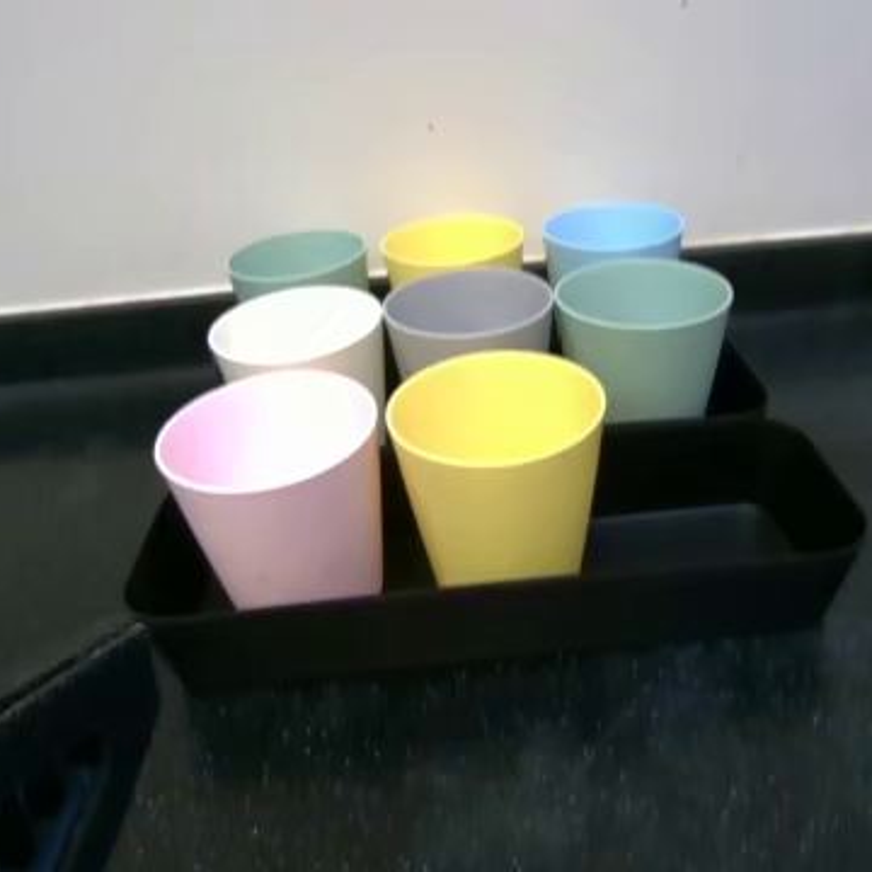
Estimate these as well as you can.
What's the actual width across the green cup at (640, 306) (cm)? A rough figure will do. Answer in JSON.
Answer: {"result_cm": 7}
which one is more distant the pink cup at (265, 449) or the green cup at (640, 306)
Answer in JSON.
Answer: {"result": "green cup"}
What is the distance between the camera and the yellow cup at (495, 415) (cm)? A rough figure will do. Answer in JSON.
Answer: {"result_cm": 30}
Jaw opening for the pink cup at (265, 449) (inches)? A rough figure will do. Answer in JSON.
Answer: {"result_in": 3}
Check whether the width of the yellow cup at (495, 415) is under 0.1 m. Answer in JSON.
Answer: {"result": true}
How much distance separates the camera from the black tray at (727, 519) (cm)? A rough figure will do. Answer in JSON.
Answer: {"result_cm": 34}
